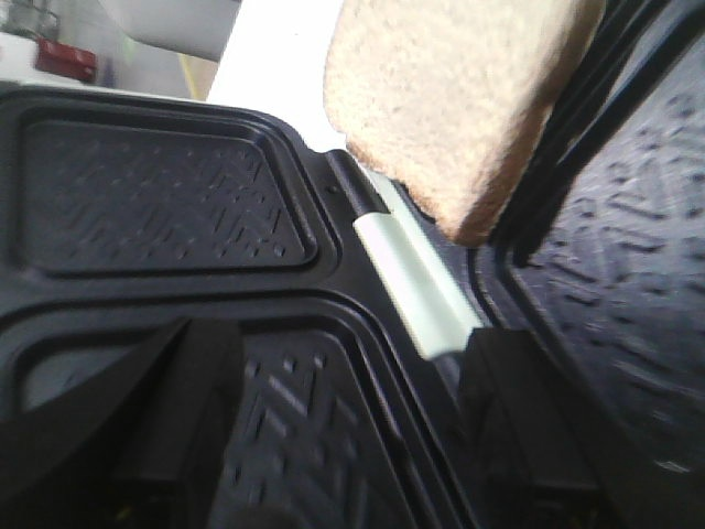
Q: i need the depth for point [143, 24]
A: 103.6 cm
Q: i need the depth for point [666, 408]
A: 15.3 cm
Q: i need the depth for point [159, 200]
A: 21.8 cm
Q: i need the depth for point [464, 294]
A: 21.2 cm
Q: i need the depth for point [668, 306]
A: 15.6 cm
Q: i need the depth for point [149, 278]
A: 18.7 cm
